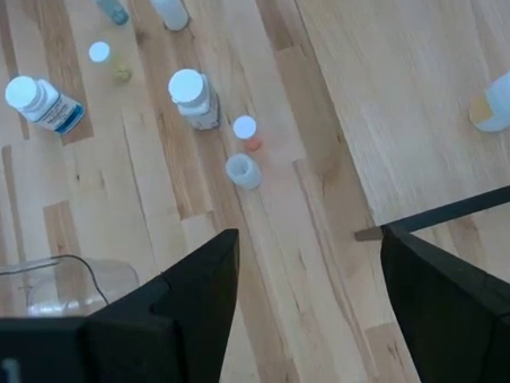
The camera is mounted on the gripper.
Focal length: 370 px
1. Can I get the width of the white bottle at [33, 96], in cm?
Somewhere near 4.9 centimeters.
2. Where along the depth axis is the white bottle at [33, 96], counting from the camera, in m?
About 0.417 meters from the camera.
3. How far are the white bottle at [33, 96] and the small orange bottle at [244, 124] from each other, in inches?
About 9.6 inches.
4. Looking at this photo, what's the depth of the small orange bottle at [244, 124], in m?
0.411 meters or so.
